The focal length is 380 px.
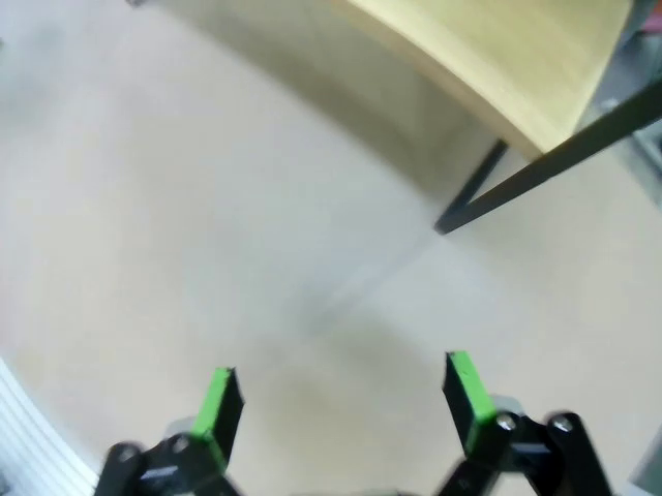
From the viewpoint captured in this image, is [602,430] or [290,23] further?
[290,23]

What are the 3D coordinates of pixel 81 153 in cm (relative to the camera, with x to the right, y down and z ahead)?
(-27.2, -11.9, 34.8)

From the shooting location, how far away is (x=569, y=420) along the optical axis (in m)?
0.082

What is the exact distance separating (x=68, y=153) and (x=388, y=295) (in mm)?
380

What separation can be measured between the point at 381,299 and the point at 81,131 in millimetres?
373

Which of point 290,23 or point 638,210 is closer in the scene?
point 638,210

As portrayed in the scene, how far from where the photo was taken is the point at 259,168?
0.312 meters

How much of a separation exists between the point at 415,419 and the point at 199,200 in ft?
0.856

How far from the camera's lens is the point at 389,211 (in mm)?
294

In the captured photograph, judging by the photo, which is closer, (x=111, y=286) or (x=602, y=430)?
(x=602, y=430)

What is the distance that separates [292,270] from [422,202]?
0.387 ft

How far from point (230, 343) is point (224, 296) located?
41 mm

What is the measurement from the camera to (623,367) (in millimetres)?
250

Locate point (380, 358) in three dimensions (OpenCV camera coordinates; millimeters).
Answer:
(43, 77, 288)

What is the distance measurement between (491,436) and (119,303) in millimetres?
342

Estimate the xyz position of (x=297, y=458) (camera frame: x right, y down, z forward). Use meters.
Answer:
(-0.024, 0.170, 0.293)

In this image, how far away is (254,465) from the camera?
29.8cm

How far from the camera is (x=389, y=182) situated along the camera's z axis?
0.296 m

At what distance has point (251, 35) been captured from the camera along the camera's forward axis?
324 mm

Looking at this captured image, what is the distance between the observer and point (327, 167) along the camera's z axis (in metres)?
0.304

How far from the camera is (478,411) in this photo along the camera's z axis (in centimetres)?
9.7
